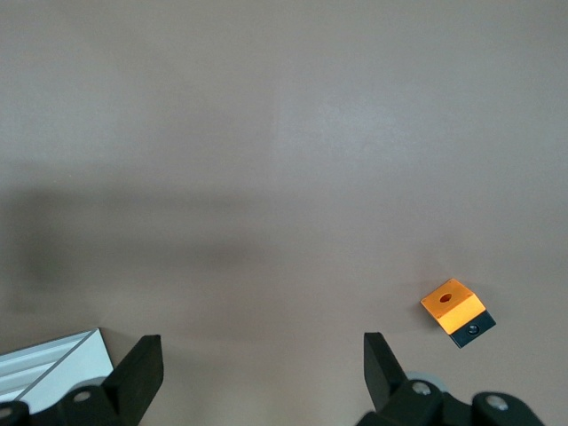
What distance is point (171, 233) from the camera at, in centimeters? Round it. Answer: The camera is 60 centimeters from point (171, 233).
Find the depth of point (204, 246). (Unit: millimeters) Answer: Close to 601 millimeters.
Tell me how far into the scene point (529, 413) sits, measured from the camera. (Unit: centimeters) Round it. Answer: Roughly 9 centimeters.
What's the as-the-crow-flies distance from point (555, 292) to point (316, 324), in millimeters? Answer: Just about 428 millimeters.
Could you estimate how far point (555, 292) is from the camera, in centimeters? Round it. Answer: Looks like 60 centimeters.
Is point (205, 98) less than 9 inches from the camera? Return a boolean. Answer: False
